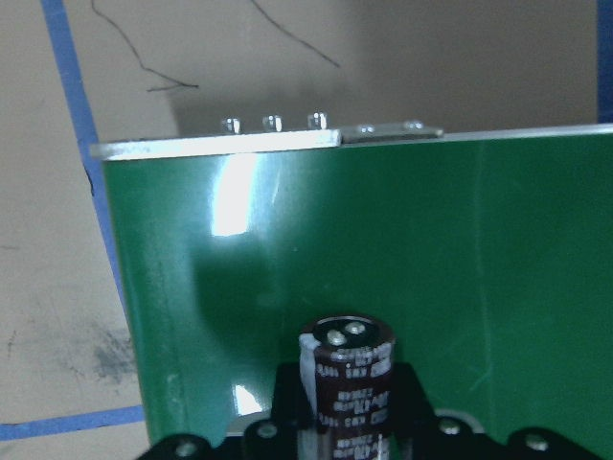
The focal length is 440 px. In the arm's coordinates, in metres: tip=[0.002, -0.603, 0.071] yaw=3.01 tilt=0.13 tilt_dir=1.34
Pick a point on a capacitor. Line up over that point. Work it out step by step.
Capacitor: at (351, 380)
Spot straight below the gripper: (343, 390)
Error right in the picture ~ 0.000 m
Error up in the picture ~ 0.019 m
Picture right, in the arm's axes = (cos(yaw), sin(yaw)) = (cos(3.01), sin(3.01)) = (-0.991, 0.131)
Picture up, in the arm's axes = (-sin(yaw), cos(yaw)) = (-0.131, -0.991)
Move = error right * picture right + error up * picture up = 0.000 * (-0.991, 0.131) + 0.019 * (-0.131, -0.991) = (-0.002, -0.019) m
New position = tip + move = (0.002, -0.603) + (-0.002, -0.019) = (0.000, -0.622) m
Length of the move = sqrt((-0.002)**2 + (-0.019)**2) = 0.019 m
Lined up before the move (within 0.02 m)? 0.019 < 0.02, so yes
